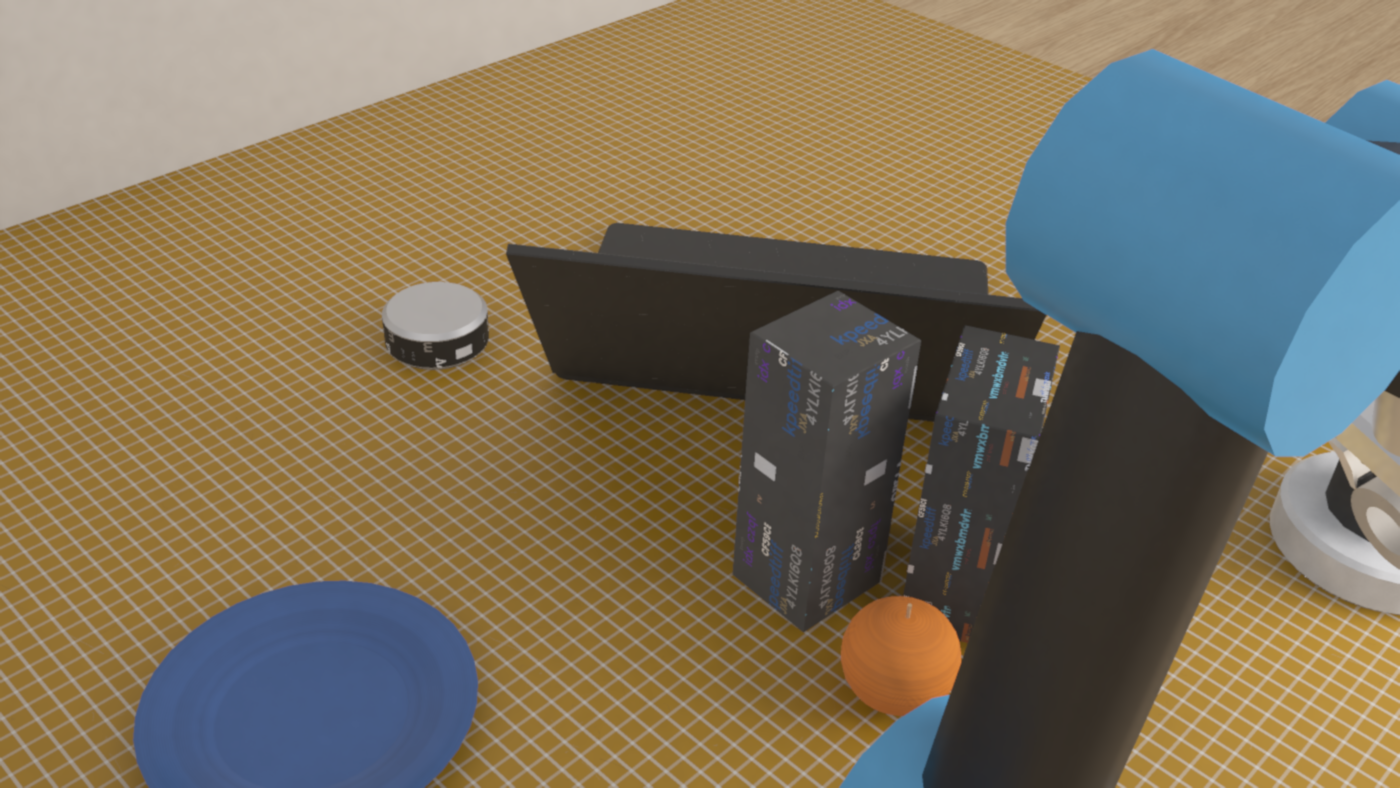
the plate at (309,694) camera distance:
0.84 meters
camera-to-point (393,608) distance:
0.89 meters
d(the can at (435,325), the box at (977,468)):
0.48 meters
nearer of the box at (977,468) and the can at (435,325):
the box
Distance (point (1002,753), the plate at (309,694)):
0.45 meters
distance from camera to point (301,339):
1.14 meters
